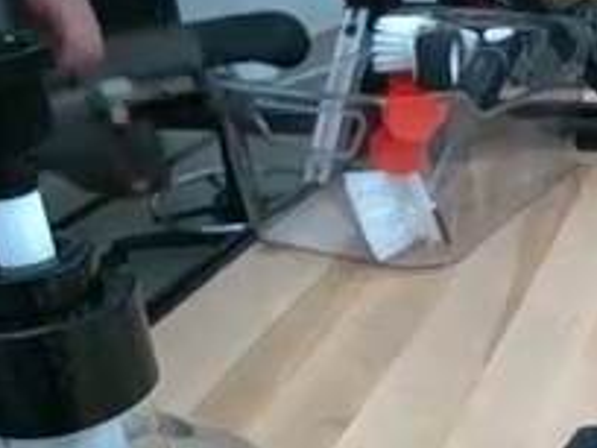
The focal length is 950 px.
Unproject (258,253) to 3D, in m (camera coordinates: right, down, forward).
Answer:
(-0.022, 0.019, 0.615)

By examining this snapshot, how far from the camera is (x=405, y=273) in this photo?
0.564 metres

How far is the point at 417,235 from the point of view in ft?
1.863

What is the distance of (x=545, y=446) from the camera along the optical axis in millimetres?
385

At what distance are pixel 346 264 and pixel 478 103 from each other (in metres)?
0.128

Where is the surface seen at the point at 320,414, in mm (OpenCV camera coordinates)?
(10, 85, 434)

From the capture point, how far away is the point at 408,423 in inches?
16.44

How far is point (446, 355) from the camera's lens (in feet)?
1.527

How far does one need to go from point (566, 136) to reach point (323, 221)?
0.218m

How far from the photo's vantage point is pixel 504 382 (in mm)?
437

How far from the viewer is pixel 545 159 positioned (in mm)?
680

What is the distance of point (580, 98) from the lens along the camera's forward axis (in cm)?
72.3

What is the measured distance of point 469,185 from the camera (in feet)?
1.924

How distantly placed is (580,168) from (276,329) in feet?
1.007

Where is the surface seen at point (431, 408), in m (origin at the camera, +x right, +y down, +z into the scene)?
(0.059, 0.083, 0.425)
